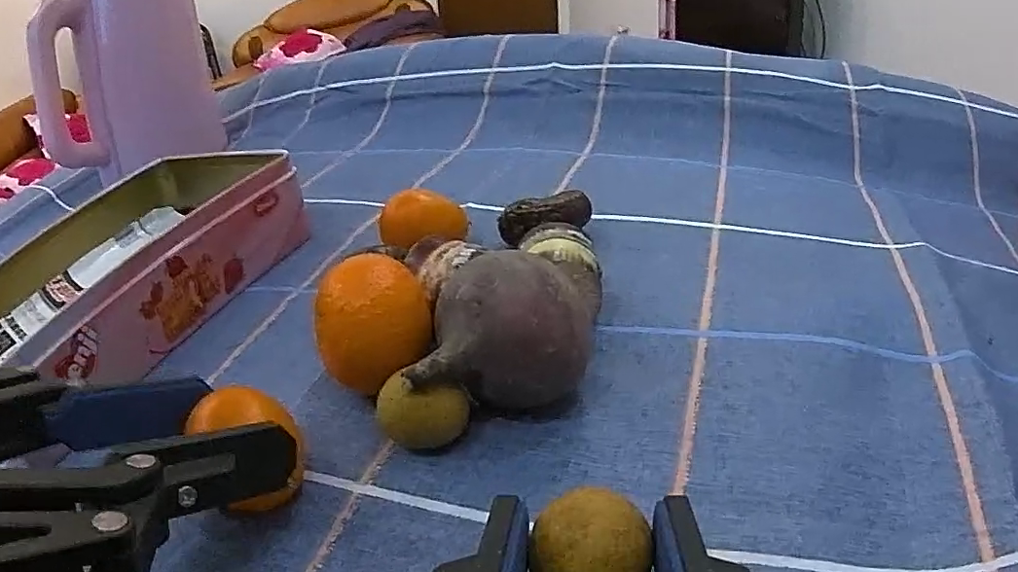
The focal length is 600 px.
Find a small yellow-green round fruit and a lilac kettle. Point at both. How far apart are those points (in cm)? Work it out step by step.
Small yellow-green round fruit: pixel (423, 419), depth ≈ 16.5 cm
Lilac kettle: pixel (148, 99), depth ≈ 38.1 cm
Difference across the image ≈ 41.2 cm
Depth difference = 38.1 - 16.5 = 21.6 cm
Straight-line distance = sqrt(difference across the image^2 + depth difference^2) = sqrt(41.2^2 + 21.6^2) = 46.5 cm
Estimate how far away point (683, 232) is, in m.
0.28
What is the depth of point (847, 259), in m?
0.26
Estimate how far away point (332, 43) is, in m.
2.90
